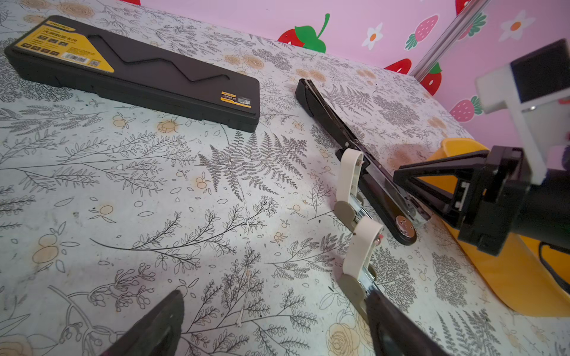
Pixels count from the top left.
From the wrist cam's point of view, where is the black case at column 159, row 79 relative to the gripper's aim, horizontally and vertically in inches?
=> left 5.2in, up 3.5in
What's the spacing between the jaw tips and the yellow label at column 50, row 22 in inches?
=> around 14.0in
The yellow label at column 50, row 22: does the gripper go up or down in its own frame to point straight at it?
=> up
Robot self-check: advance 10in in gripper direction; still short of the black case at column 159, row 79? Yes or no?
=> no
